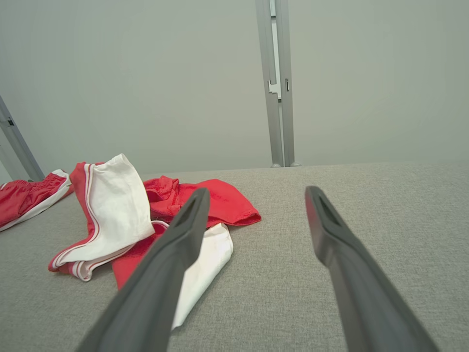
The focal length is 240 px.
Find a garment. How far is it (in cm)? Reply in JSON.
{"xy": [108, 186], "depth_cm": 32.7}
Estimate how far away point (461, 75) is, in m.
0.611
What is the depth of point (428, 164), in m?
0.433
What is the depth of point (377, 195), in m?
0.355
